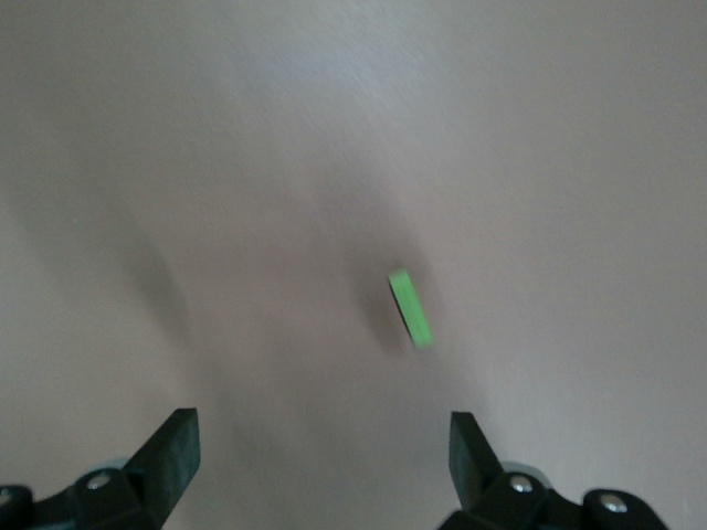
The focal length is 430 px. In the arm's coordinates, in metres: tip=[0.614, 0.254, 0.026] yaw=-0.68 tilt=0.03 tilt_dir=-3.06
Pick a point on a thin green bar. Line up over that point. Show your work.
Thin green bar: at (401, 284)
Going straight down, the gripper lands at: (333, 389)
Error right in the image ≈ 0.031 m
Error up in the image ≈ 0.049 m
Image right, in the arm's axes = (cos(yaw), sin(yaw)) = (cos(-0.68), sin(-0.68)) = (0.778, -0.629)
Image up, in the arm's axes = (-sin(yaw), cos(yaw)) = (0.629, 0.778)
Move = error right × image right + error up × image up = 0.031 × (0.778, -0.629) + 0.049 × (0.629, 0.778) = (0.055, 0.019) m
Target = tip + move = (0.614, 0.254) + (0.055, 0.019) = (0.669, 0.273) m
Length of the move = √(0.055² + 0.019²) = 0.058 m
Lined up before the move (within 0.02 m)? 0.058 ≥ 0.02, so no
